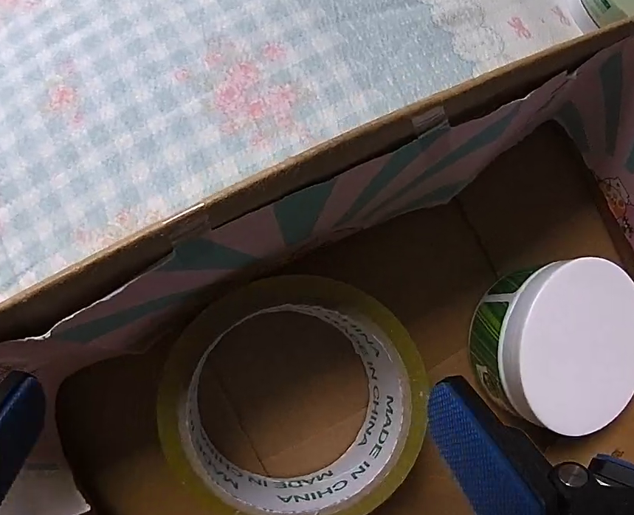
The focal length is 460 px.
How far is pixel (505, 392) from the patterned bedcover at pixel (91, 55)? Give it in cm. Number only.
24.4
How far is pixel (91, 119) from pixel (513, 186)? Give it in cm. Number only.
21.0
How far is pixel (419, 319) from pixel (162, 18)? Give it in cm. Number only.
19.6
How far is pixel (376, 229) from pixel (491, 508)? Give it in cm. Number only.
13.3
